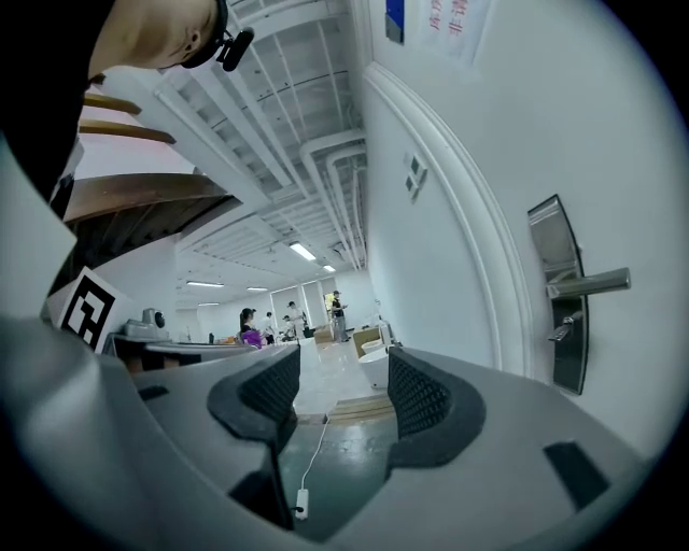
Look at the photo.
Tell me if the spot at pixel <356, 135> is nearer to the camera than 2 m. Answer: Yes.
I want the one farther from the camera, the spot at pixel <463, 142> or the spot at pixel <265, 252>. Answer: spot at pixel <265, 252>
How much distance lies between the spot at pixel <356, 135> and the spot at pixel <265, 252>, point to point? Use meters. Answer: 2.646
